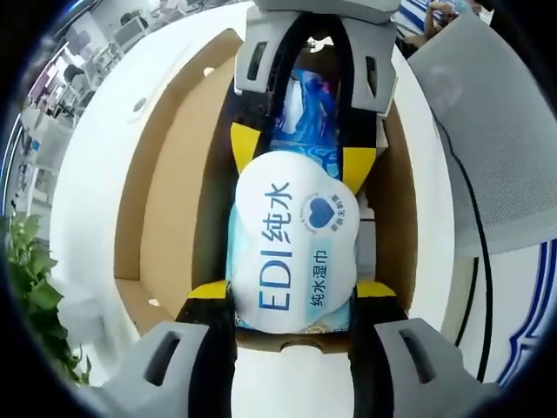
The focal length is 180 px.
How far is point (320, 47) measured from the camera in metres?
0.155

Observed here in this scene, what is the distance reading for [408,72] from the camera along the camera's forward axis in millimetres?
260

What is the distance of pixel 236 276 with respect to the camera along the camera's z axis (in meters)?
0.099

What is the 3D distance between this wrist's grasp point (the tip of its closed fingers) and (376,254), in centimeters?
9.6

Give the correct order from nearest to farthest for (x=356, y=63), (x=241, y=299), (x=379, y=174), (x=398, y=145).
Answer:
(x=356, y=63), (x=241, y=299), (x=398, y=145), (x=379, y=174)

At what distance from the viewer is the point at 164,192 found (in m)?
0.158

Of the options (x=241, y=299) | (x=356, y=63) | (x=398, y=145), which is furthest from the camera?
(x=398, y=145)

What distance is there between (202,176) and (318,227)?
85 mm

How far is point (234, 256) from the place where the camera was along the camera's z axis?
105 millimetres

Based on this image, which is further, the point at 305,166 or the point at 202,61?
the point at 202,61

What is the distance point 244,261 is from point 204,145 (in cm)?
9.1

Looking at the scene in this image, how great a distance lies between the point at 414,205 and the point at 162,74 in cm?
53.8

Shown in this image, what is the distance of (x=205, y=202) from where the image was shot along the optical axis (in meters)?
0.122

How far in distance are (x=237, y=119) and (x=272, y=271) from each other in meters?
0.092

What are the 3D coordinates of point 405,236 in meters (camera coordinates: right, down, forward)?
(0.090, 0.026, 0.118)

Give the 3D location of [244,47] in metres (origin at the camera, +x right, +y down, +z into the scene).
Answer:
(-0.026, -0.095, 0.082)

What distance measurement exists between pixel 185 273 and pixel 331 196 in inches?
4.26

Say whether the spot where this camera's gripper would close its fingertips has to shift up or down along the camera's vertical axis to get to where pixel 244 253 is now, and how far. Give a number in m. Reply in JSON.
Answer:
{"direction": "up", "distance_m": 0.020}

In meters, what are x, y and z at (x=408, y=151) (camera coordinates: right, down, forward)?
(0.095, -0.039, 0.118)

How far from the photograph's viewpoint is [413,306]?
167 mm

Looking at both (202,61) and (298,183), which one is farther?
(202,61)

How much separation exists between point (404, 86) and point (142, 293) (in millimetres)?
504

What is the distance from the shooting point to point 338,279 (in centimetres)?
9.5

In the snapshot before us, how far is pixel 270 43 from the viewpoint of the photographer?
0.078 m

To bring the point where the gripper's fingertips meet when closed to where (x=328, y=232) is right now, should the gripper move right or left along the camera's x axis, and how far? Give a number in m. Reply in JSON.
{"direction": "right", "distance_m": 0.026}

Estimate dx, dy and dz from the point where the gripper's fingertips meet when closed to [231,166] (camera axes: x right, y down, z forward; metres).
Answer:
(-0.045, -0.080, 0.027)

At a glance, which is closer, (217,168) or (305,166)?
(305,166)
